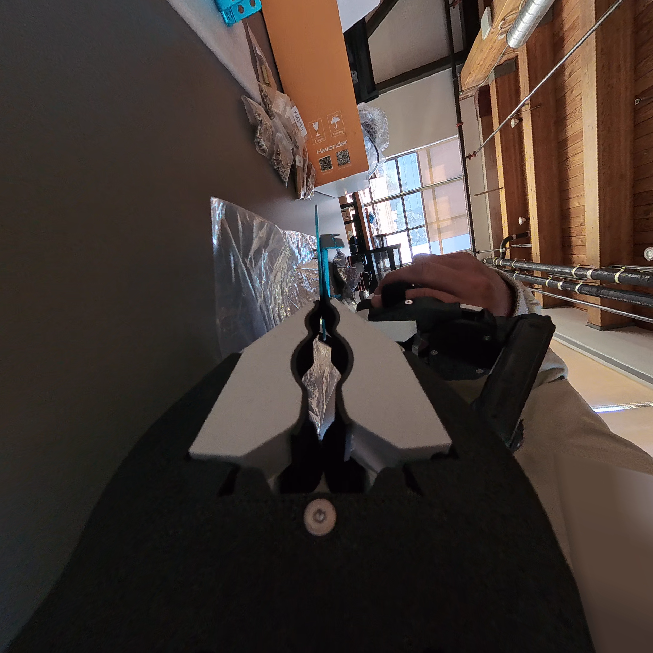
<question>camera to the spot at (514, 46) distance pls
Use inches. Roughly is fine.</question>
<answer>132 in from the camera.</answer>
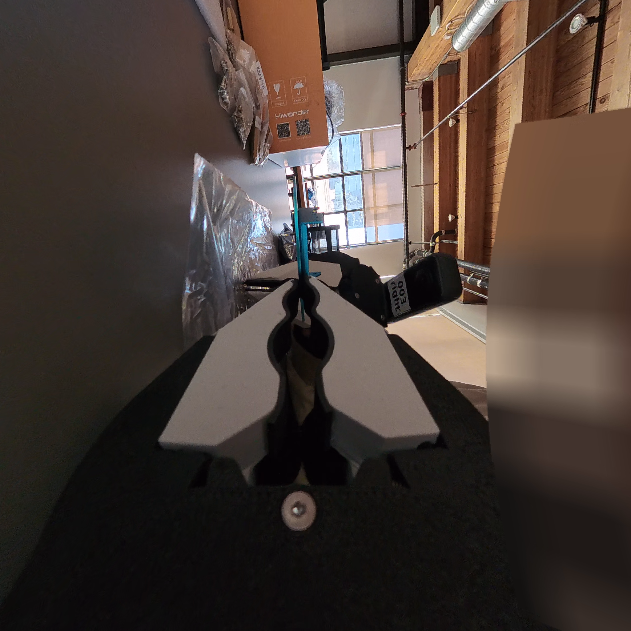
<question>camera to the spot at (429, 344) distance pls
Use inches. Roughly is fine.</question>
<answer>152 in from the camera.</answer>
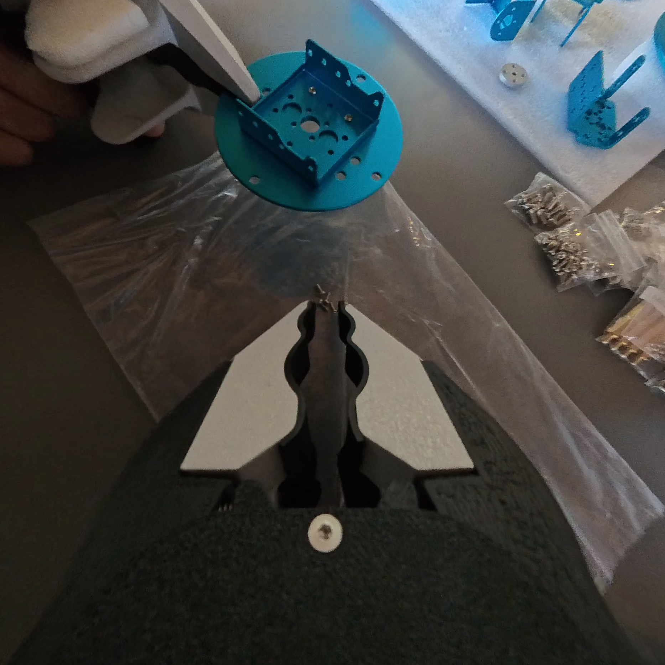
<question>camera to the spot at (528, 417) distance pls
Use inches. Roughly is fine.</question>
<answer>6 in from the camera.</answer>
